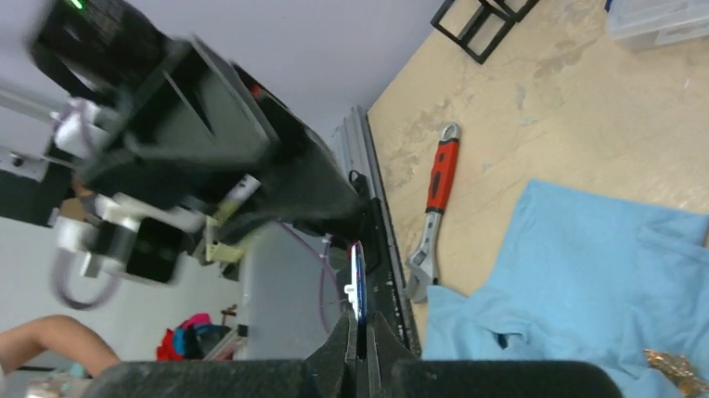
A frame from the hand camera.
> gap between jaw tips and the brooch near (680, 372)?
roughly 10.0 inches
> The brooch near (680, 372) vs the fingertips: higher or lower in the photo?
lower
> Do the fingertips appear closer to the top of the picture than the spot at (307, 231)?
no
